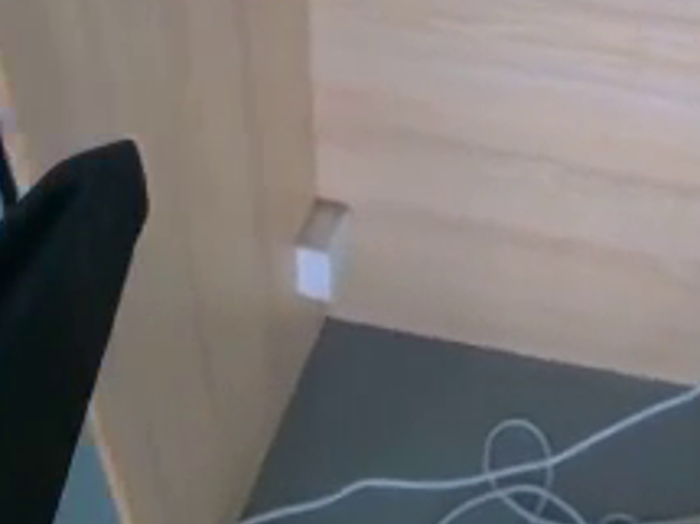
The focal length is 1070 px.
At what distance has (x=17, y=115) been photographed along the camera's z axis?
633 millimetres

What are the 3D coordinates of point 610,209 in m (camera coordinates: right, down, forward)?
(0.281, -0.056, 1.144)

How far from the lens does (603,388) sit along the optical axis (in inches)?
50.74

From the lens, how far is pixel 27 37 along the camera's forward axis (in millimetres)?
626

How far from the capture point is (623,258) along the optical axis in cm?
118.2

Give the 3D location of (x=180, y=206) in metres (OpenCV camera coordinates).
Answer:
(-0.130, -0.044, 0.879)

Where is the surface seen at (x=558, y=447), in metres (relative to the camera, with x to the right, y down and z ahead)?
(0.243, 0.214, 1.245)

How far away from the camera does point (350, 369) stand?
4.346 feet

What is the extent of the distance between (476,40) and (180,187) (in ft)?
1.136

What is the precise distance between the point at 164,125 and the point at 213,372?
29.5 centimetres

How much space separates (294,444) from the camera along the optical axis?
126.5 cm

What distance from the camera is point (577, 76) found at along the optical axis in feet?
3.418

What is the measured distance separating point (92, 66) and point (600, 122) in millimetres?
554

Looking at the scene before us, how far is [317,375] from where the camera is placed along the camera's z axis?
4.329 ft

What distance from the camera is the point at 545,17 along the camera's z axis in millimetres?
1009

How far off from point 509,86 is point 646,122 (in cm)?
14.1
